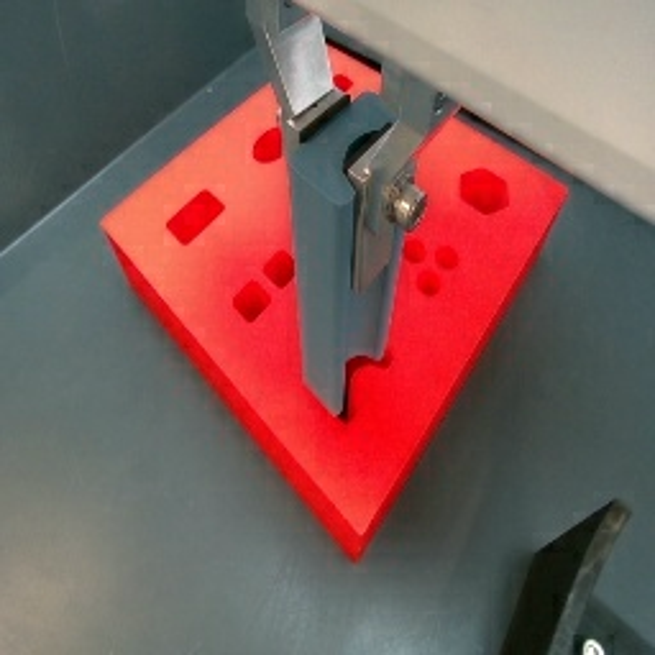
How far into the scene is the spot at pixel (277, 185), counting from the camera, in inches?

About 10.9 inches from the camera.

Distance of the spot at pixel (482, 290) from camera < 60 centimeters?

yes

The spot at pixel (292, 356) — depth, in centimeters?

The depth is 21.7 centimeters.

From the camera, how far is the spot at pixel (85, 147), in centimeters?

Its depth is about 34.9 centimeters.

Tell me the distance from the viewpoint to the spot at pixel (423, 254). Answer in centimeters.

25.1 centimeters or so.

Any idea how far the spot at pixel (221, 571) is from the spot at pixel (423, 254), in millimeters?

I get 183 millimeters.

